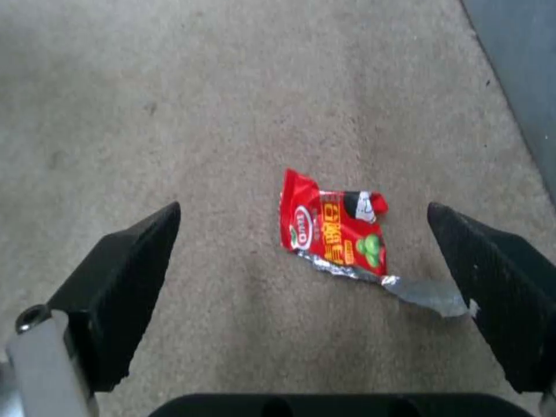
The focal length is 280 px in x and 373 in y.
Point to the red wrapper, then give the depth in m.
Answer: (333, 231), 0.168m
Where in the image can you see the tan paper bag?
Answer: There isn't a tan paper bag in this view.
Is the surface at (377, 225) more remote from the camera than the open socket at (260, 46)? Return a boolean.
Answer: This photo doesn't show any open socket.
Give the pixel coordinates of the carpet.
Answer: (174, 115)
